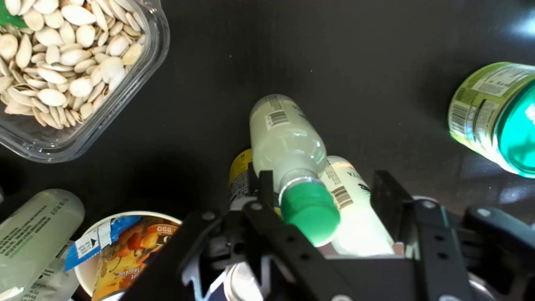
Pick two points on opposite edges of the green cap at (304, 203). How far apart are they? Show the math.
Physical size ~ 2.9 cm
Endpoints: (287, 189), (335, 229)
Size in the image = sqrt((335 - 287)**2 + (229 - 189)**2) = 62 px
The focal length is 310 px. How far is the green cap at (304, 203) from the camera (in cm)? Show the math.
Depth = focal length * physical size / size in the image = 310 * 2.9 / 62 = 14.5 cm
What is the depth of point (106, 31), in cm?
19.9
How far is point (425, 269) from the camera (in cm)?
8.0
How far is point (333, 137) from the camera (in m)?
0.297
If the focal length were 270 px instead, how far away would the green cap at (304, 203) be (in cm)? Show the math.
Depth = focal length * physical size / size in the image = 270 * 2.9 / 62 = 12.6 cm
